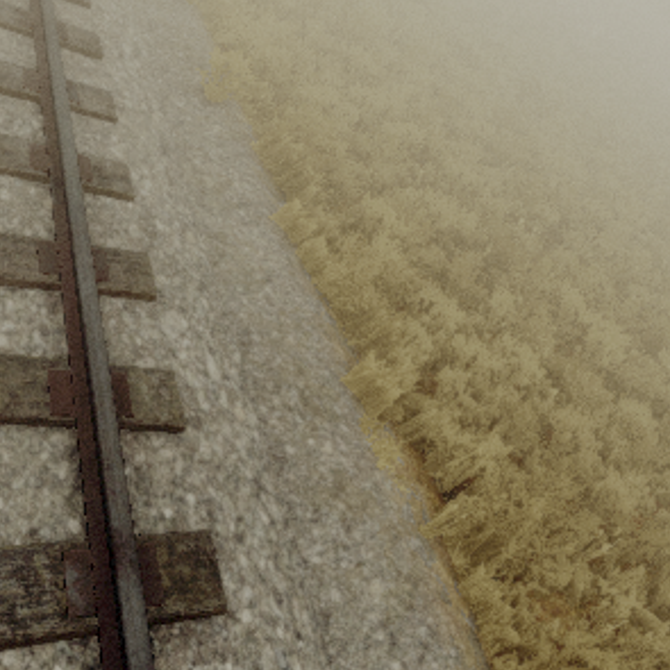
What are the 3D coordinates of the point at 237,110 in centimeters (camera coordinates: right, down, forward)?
(-101, -251, 830)

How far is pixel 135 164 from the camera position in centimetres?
615

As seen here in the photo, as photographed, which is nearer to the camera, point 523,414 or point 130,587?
point 130,587

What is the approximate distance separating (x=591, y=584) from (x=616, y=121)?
15912mm

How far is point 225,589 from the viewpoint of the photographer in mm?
3814

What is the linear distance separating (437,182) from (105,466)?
7.34 meters

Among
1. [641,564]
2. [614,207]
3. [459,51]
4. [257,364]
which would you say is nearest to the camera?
[257,364]

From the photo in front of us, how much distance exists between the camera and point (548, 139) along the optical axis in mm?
13990

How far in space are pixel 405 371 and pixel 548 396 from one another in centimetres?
205

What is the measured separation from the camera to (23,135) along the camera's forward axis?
19.0 feet

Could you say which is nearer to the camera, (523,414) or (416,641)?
(416,641)

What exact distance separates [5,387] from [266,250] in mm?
2694

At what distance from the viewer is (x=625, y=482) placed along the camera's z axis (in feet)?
21.2

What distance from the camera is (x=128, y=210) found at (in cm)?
568

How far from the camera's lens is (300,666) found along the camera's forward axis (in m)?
3.73

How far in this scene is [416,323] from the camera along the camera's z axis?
268 inches

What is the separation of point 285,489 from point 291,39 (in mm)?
7715

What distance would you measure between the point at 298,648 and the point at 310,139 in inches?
235

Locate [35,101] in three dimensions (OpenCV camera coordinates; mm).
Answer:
(-2247, -1846, 6152)

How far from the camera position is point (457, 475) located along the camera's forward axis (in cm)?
581

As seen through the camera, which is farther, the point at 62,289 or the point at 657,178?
the point at 657,178

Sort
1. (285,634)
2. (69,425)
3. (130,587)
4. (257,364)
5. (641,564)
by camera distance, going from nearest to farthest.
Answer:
(130,587) → (285,634) → (69,425) → (257,364) → (641,564)
